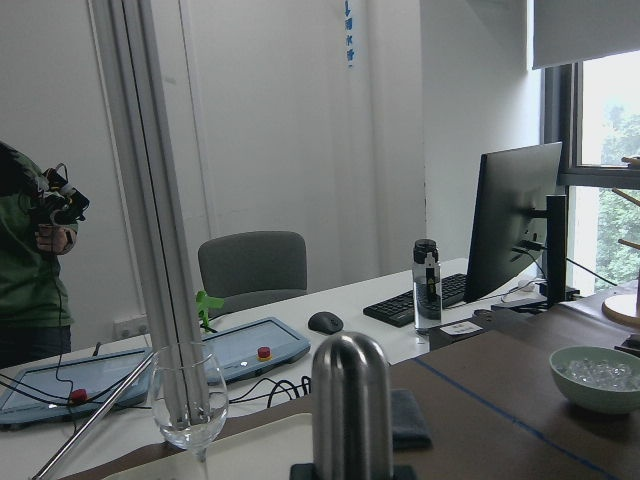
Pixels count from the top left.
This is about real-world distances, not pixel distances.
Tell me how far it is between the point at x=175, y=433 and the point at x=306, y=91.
That's roughly 2.54 m.

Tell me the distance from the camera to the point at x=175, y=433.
It's 0.46 m away.

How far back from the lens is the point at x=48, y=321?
It's about 1.44 m away.

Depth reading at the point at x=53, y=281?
I'd say 1.48 m.

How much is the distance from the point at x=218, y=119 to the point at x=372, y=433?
I'd say 2.59 m.

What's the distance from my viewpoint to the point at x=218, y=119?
Somewhere near 2.55 m.

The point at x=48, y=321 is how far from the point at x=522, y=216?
Best guess: 1.40 m.

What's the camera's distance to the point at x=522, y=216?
Estimated at 1.11 m.

